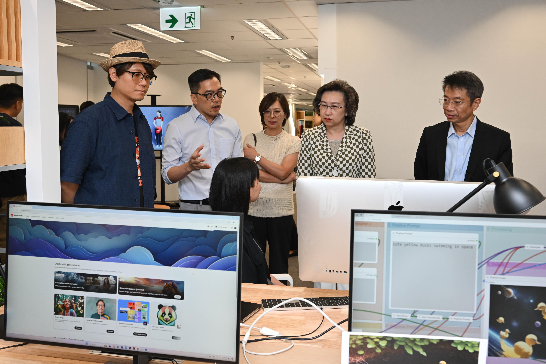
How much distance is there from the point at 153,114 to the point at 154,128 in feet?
0.83

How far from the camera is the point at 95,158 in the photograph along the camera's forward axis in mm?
2150

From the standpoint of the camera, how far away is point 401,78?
5.05m

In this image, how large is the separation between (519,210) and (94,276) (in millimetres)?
1130

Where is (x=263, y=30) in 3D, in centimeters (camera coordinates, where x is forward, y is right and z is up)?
(702, -15, 256)

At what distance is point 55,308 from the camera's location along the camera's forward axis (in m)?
1.08

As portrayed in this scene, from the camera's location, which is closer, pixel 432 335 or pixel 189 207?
pixel 432 335

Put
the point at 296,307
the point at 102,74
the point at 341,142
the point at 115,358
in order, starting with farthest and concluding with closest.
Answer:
the point at 102,74
the point at 341,142
the point at 296,307
the point at 115,358

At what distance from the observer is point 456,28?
4.86 m

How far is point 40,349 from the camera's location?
1.26 meters

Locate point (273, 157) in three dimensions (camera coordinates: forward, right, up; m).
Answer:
(3.43, 0.01, 0.20)

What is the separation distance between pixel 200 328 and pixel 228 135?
2151 millimetres

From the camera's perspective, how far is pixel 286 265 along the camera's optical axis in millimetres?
3408

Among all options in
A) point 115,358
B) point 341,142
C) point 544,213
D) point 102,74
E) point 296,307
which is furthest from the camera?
point 102,74

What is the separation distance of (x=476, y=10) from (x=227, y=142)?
3.62m

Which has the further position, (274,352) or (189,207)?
(189,207)

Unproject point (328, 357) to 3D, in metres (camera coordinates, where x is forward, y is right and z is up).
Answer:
(1.20, 0.16, -0.51)

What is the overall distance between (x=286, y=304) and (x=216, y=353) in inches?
24.4

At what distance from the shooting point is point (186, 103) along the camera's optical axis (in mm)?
10289

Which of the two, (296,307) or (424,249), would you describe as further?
(296,307)

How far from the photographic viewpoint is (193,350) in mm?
1010

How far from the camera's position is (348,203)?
1354 millimetres

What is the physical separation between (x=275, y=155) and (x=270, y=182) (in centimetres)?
25
